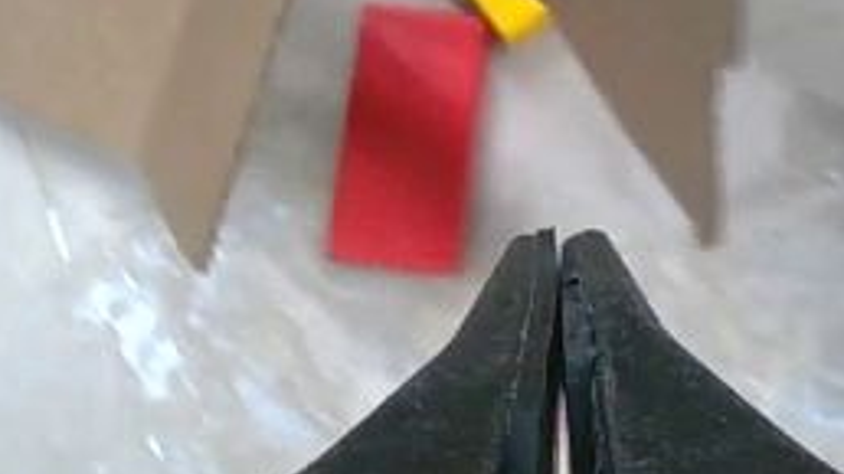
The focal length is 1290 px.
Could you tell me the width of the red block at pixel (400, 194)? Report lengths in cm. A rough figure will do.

3 cm

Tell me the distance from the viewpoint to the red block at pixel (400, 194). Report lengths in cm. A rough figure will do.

28 cm

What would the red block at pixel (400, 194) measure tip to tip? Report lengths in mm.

57 mm

